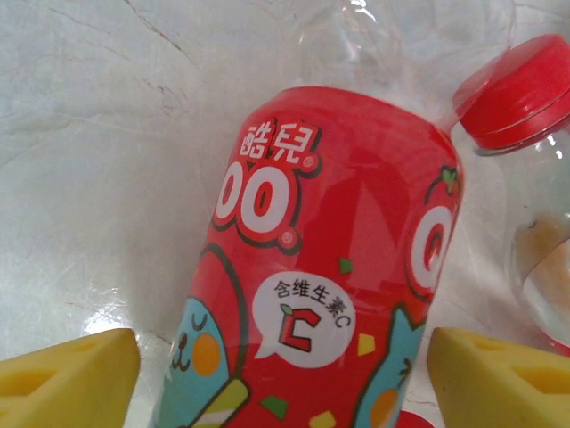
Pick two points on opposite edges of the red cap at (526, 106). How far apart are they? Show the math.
True size ~ 2.5 cm
Opposite edges: (501, 55), (542, 138)
Size in pixels = sqrt((542 - 501)**2 + (138 - 55)**2) = 93 px
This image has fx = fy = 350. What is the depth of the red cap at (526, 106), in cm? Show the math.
Distance = focal length * true size / size in pixels = 350 * 2.5 / 93 = 9.4 cm
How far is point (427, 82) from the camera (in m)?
0.126
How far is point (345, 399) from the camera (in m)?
0.069
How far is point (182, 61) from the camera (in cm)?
11.5
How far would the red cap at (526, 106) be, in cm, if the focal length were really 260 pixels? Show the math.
Distance = focal length * true size / size in pixels = 260 * 2.5 / 93 = 7.0 cm
